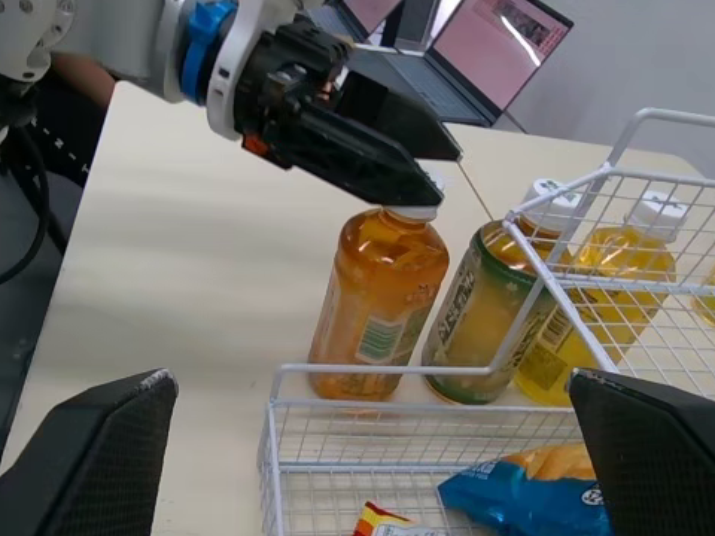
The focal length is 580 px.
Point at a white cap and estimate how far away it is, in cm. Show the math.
Pixel: (659, 215)
Endpoints: (637, 203), (681, 225)
Size in the image = √((681 - 637)² + (225 - 203)²) = 49 px
Actual size ≈ 2.6 cm
Distance = focal length · actual size / size in the image = 580 · 2.6 / 49 = 30.8 cm
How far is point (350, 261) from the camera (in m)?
0.303
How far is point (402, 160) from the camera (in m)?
0.250
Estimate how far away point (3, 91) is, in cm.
27.2
